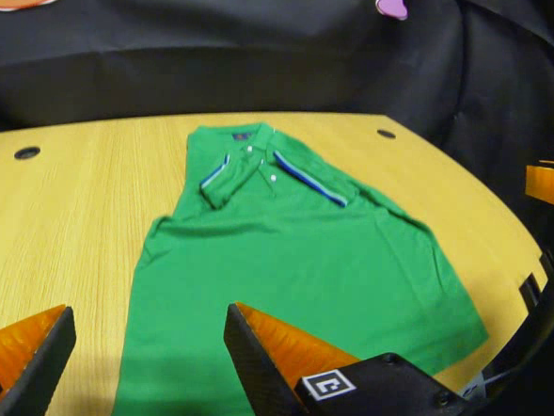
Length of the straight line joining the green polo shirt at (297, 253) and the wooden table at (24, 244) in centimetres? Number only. 30.2
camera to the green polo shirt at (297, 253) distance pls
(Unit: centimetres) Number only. 31.4
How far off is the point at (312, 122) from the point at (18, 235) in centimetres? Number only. 61.3
